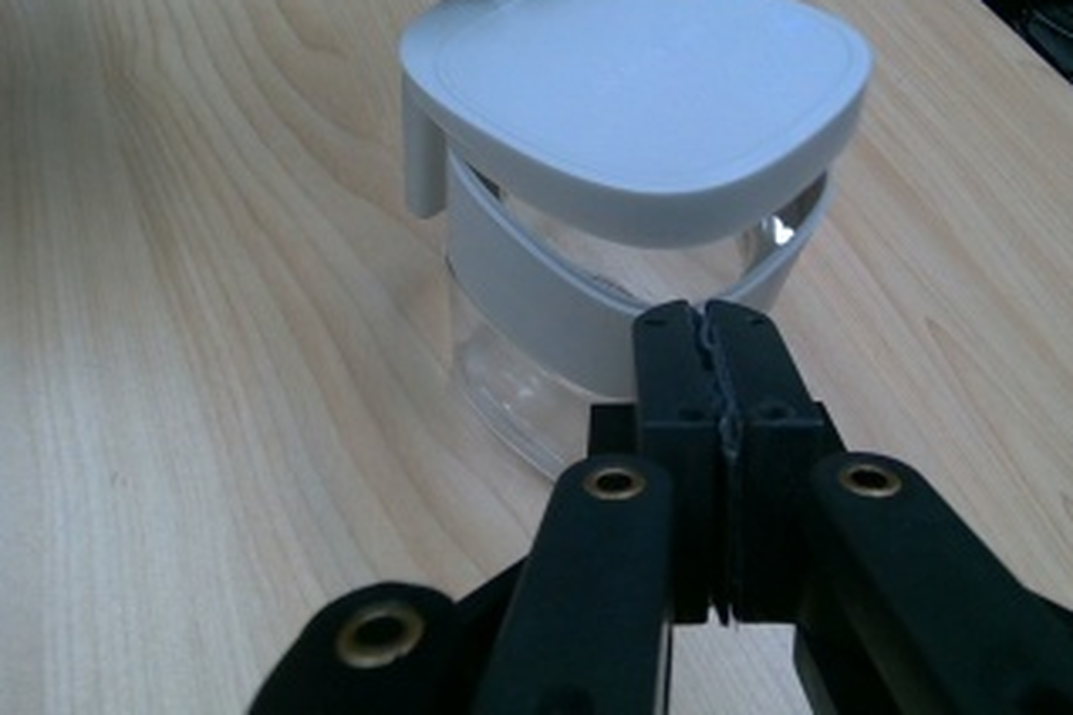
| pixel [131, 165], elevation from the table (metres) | 0.000 |
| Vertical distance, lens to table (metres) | 0.217 |
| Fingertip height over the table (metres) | 0.122 |
